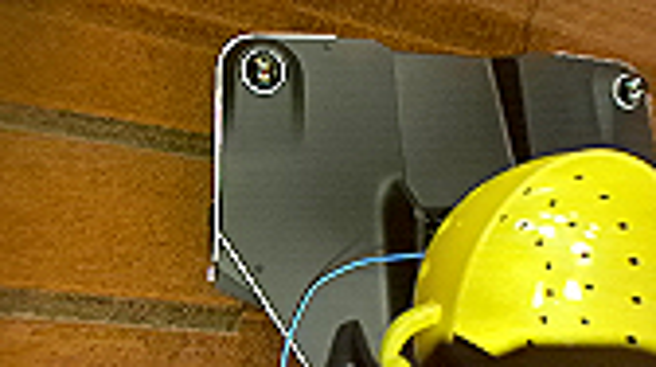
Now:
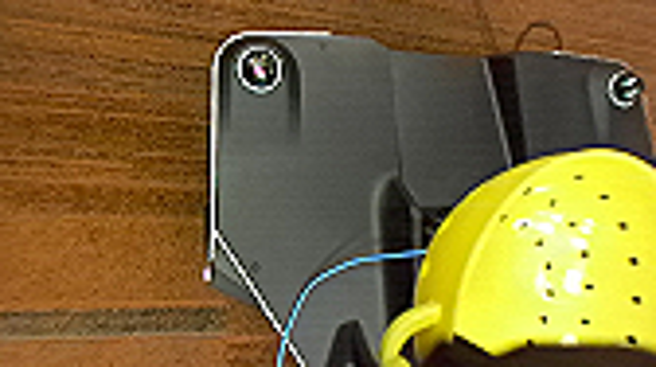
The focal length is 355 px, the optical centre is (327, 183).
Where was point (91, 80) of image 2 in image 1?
out of view
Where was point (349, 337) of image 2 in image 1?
on the gripper
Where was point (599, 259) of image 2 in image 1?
moved
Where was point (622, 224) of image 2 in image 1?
moved
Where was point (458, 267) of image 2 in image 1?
on the gripper
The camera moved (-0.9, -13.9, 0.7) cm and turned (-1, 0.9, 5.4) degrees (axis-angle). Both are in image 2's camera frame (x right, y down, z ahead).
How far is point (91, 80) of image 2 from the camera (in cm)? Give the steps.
Same point in image 1: out of view, so can't triangulate
Estimated depth ≈ 56.1 cm
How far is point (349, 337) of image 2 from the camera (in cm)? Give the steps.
Same point in image 1: it moves with the camera, so can't triangulate
Estimated depth ≈ 10.3 cm
